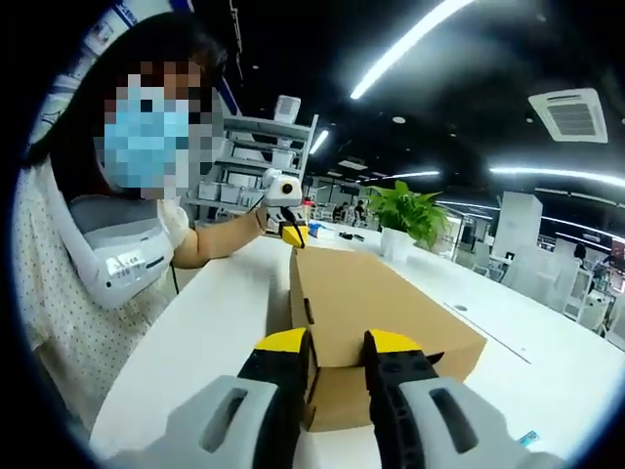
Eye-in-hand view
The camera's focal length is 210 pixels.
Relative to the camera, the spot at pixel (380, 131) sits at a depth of 142.2in.
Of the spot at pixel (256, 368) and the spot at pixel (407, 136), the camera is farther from the spot at pixel (407, 136).
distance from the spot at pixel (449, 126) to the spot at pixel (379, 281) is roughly 138.7in
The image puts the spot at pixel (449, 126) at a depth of 100.5in.
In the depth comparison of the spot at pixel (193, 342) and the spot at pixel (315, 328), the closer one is the spot at pixel (315, 328).
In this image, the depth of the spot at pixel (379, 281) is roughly 9.4in.
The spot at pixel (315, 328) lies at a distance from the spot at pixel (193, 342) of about 6.0in.
